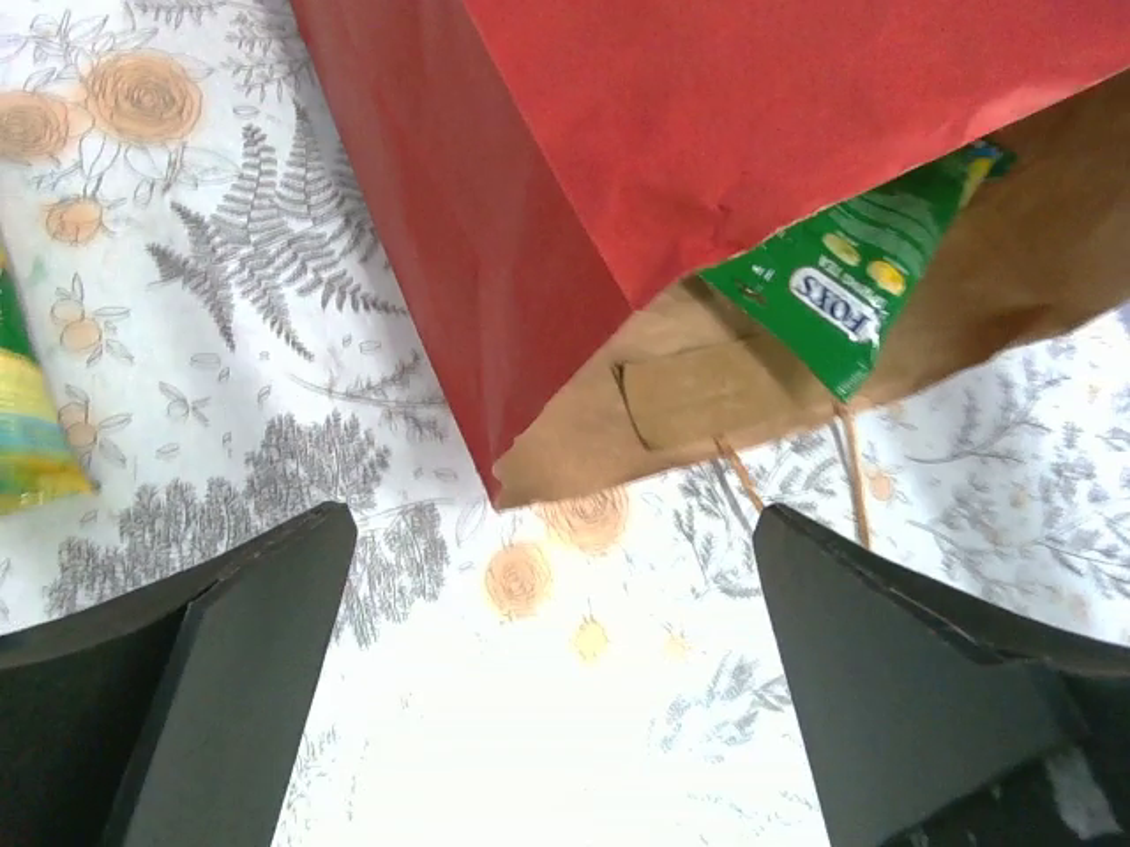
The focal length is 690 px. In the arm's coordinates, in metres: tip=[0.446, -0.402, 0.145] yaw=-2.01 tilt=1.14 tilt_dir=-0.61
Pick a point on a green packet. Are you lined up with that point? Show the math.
Green packet: pixel (830, 283)
Where the gripper would land if lowered vertically: (445, 554)
Gap right in the image ≈ 0.159 m
Gap up in the image ≈ 0.120 m
Image right, in the arm's axes = (cos(yaw), sin(yaw)) = (cos(-2.01), sin(-2.01)) = (-0.425, -0.905)
Image up, in the arm's axes = (-sin(yaw), cos(yaw)) = (0.905, -0.425)
Move = gap right × image right + gap up × image up = 0.159 × (-0.425, -0.905) + 0.120 × (0.905, -0.425) = (0.041, -0.195) m
Target = tip + move = (0.446, -0.402) + (0.041, -0.195) = (0.487, -0.597) m
Distance to move = √(0.041² + (-0.195)²) = 0.199 m
Lined up (within 0.02 m)? 0.199 ≥ 0.02, so no
